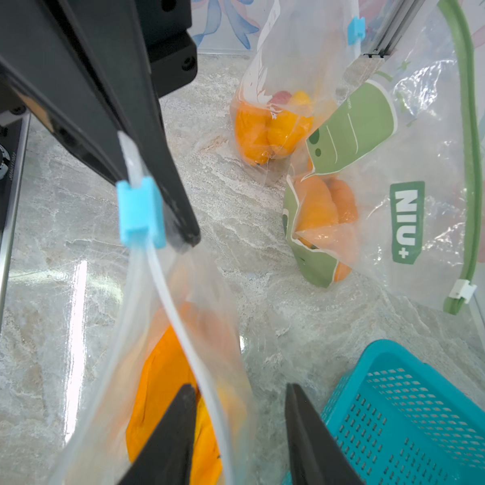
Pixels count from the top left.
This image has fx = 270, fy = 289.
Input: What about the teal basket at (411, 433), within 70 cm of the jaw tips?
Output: yes
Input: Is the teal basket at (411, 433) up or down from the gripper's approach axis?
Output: down
